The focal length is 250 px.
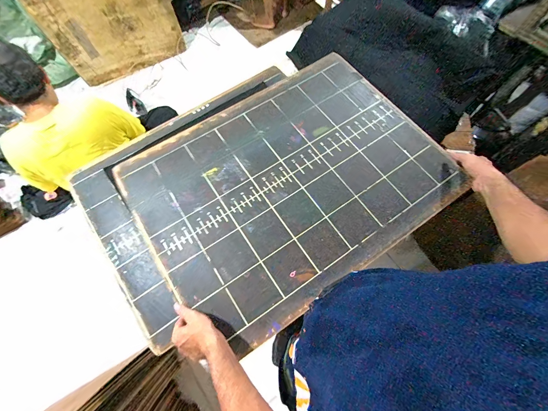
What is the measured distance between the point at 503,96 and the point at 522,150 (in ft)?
1.600

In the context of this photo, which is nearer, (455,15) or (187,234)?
(187,234)

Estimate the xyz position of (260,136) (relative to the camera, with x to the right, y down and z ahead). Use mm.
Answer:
(-39, -198, 717)

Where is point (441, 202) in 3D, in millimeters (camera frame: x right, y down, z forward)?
(432, -8, 632)

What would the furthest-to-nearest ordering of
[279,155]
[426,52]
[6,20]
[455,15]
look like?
[6,20], [426,52], [455,15], [279,155]

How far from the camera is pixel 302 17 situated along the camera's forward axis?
7.461ft

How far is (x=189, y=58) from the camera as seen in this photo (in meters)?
1.942

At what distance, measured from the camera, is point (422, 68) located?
138.3 cm

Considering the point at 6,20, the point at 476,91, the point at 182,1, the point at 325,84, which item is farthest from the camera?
the point at 182,1

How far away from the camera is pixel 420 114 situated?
1749 millimetres

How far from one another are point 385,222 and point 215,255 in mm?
432

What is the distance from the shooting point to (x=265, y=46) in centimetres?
210.2

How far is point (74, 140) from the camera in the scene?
3.446 feet

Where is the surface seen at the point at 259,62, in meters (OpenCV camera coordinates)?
(-0.124, -1.255, 2.177)

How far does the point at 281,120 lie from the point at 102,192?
22.26 inches

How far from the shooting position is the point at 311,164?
26.93 inches

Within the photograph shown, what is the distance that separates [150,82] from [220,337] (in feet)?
6.295

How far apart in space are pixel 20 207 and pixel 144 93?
3.398 feet

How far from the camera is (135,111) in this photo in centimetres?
171.6

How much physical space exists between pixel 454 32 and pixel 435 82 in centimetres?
41.9

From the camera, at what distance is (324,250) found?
0.597 meters

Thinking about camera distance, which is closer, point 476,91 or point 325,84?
point 325,84
